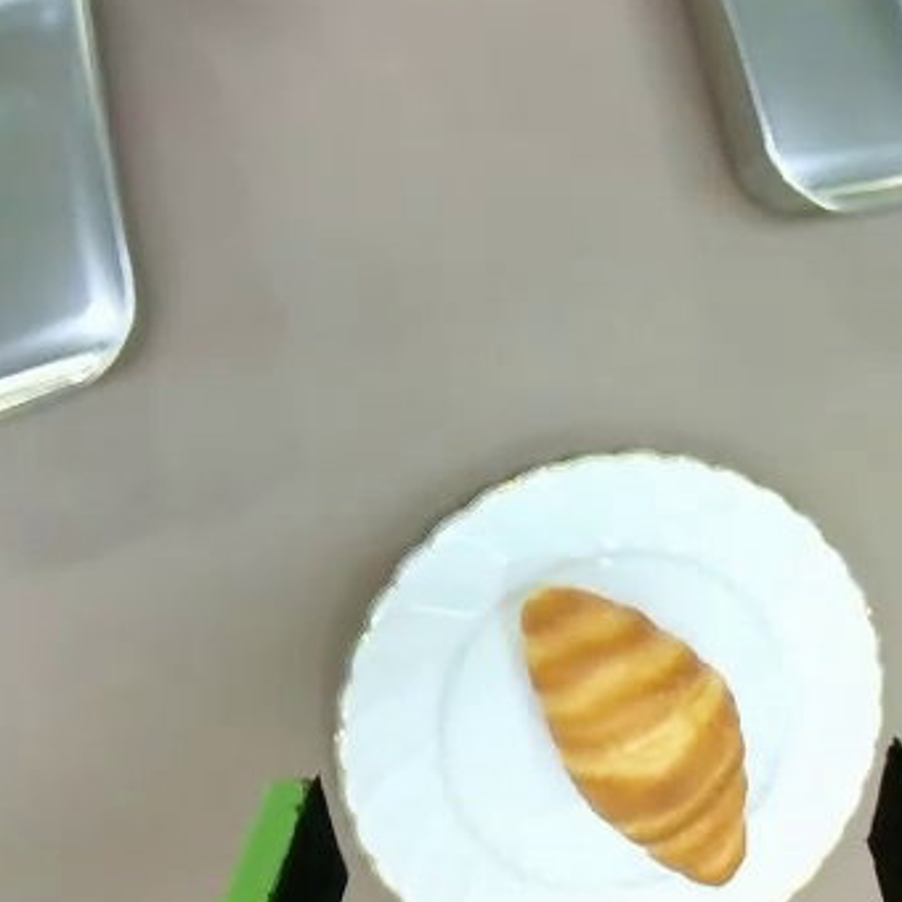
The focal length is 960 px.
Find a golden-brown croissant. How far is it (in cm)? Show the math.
Pixel: (638, 730)
Endpoints: (566, 765), (731, 692)
Apparent span = sqrt((731 - 566)**2 + (765 - 692)**2) = 180 px
Real span ~ 6.8 cm
Depth = focal length * real span / apparent span = 960 * 6.8 / 180 = 36.3 cm
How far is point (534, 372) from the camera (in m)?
0.358
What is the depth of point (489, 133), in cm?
34.2
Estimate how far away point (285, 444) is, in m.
0.347
